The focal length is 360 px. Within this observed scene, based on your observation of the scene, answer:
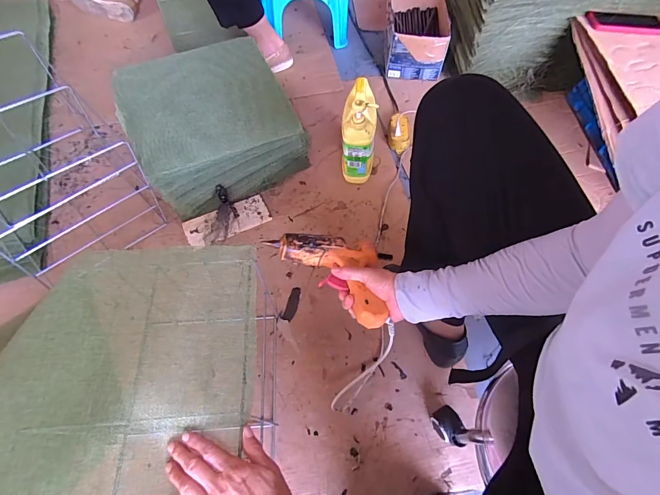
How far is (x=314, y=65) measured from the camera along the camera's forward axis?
1159 millimetres

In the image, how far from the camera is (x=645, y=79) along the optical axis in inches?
29.89

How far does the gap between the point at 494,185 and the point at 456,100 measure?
0.117m

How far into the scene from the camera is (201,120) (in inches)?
29.66

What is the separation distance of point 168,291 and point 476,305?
40.4cm

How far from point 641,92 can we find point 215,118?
0.897 metres

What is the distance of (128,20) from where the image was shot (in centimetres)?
128.1

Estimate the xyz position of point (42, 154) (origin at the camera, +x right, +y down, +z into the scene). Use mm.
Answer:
(-752, -242, 947)

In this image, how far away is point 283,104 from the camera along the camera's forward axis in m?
0.789

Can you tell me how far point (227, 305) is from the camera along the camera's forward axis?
0.492m

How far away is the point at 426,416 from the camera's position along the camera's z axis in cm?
66.7

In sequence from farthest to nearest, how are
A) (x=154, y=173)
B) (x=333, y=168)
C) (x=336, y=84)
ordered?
1. (x=336, y=84)
2. (x=333, y=168)
3. (x=154, y=173)

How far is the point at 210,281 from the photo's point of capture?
503mm

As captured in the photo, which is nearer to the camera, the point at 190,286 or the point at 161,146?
the point at 190,286

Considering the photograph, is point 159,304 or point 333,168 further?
point 333,168

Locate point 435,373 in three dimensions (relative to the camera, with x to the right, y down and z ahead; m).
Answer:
(0.206, 0.247, 0.703)

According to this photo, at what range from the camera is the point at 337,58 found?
1.181 metres

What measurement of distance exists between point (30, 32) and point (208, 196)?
0.925 m

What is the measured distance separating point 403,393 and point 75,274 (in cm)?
58.5

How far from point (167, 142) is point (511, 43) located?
2.962ft

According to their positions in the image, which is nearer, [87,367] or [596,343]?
[596,343]

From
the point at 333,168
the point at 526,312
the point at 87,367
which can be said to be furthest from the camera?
the point at 333,168

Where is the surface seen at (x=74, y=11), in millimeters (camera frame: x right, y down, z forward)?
(-931, -861, 1312)
